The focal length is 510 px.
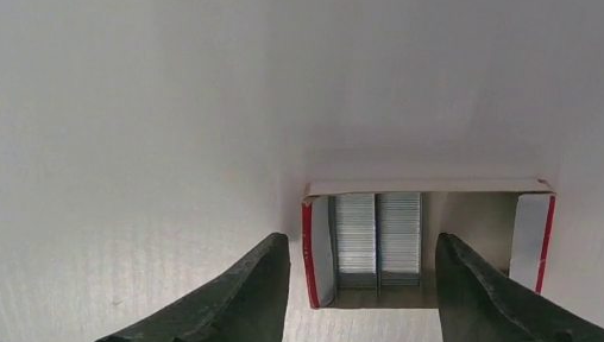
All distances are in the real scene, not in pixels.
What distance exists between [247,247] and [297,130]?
1.64 inches

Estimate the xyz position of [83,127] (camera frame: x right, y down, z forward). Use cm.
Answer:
(-6.0, -1.2, 15.2)

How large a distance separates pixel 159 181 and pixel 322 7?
69 millimetres

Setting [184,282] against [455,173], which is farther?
[184,282]

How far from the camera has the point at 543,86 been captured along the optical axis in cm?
12.8

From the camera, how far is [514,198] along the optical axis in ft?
0.451

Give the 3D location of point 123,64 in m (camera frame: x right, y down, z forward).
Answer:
(-0.047, -0.028, 0.143)

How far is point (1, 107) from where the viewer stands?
0.503 feet

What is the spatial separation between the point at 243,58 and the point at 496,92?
67 millimetres

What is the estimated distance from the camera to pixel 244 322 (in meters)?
0.093

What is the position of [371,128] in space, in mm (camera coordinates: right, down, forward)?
(19, -12, 140)

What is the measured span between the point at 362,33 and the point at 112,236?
0.321 feet

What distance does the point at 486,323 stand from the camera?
0.082 metres

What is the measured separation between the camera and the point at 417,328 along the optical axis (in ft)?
0.535

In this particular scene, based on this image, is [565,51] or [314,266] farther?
[314,266]

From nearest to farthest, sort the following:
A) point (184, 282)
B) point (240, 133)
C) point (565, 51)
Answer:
point (565, 51), point (240, 133), point (184, 282)

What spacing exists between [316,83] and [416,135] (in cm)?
3.1

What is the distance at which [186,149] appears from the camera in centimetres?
15.0

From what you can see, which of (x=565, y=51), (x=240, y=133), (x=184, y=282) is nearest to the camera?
(x=565, y=51)

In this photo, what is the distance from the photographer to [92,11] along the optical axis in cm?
13.9

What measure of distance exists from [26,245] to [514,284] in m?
0.148

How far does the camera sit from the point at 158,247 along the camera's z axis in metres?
0.164

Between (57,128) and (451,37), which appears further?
(57,128)
